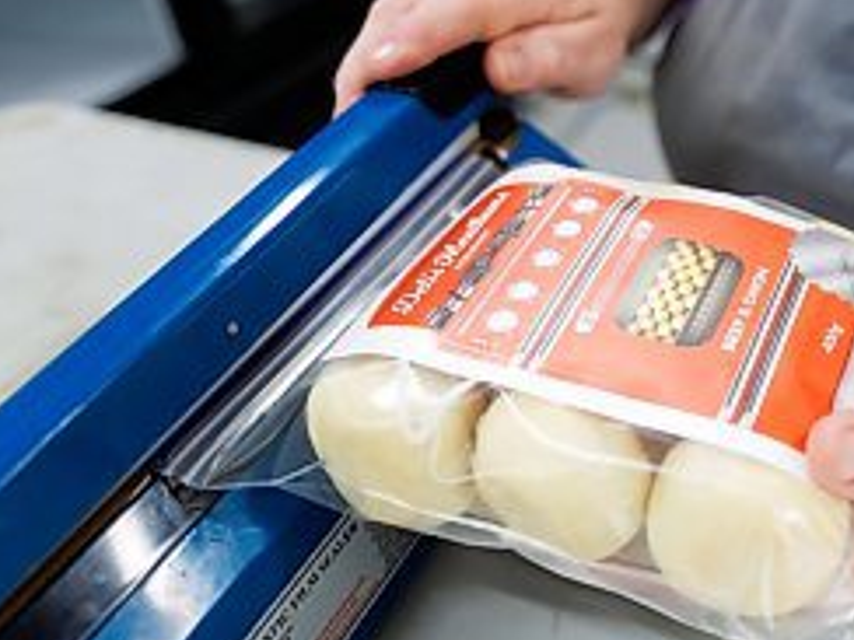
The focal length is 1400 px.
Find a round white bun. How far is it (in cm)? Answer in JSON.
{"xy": [743, 533], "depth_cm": 46.5}
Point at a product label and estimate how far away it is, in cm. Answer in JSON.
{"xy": [628, 313], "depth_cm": 50.6}
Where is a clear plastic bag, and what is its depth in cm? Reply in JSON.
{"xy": [610, 396], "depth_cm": 47.9}
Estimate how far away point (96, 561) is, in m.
0.482
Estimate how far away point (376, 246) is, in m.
0.601
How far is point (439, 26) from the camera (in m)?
0.685
